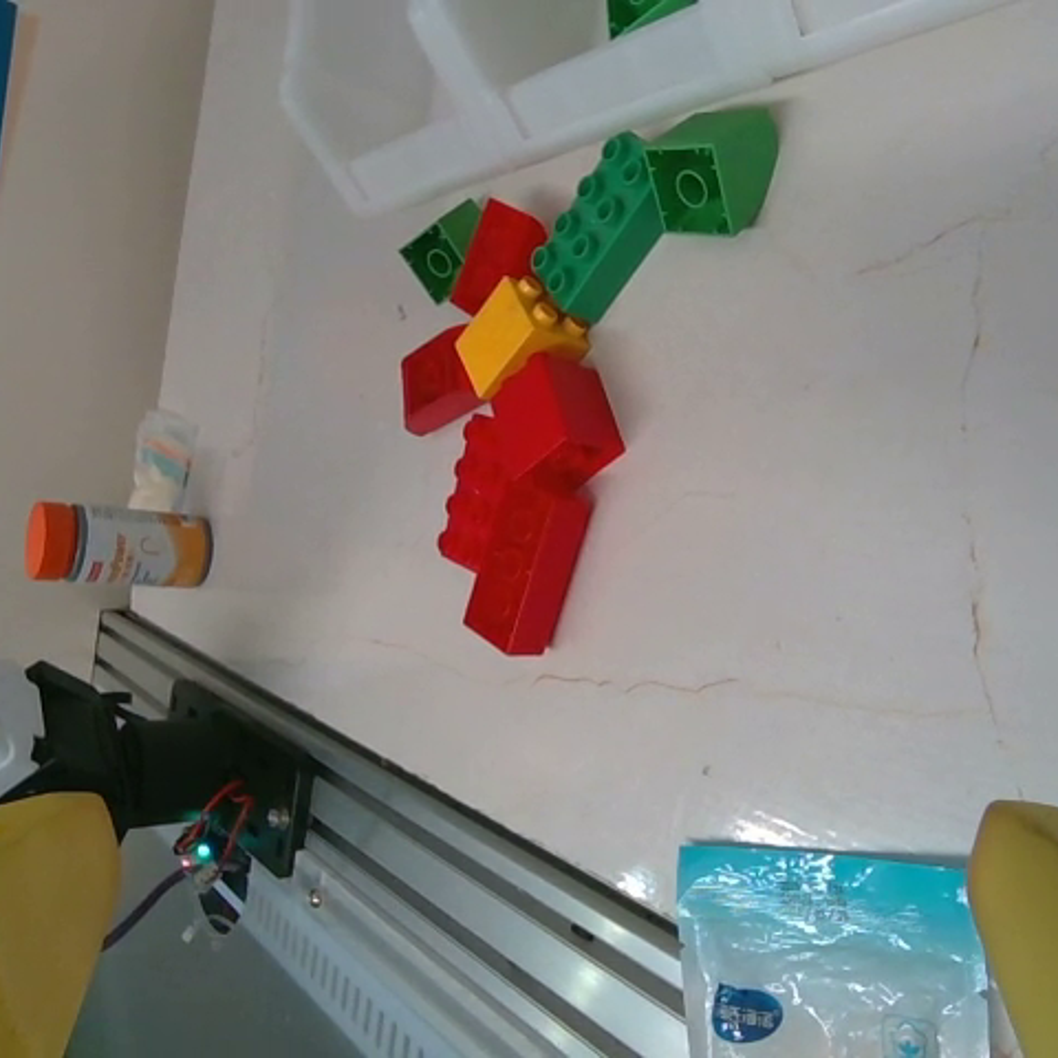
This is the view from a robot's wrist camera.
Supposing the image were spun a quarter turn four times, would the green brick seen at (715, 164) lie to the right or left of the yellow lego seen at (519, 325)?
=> right
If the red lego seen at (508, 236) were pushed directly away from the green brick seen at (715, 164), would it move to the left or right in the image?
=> left
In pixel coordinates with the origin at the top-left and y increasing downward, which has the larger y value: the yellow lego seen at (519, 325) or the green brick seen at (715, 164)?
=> the yellow lego
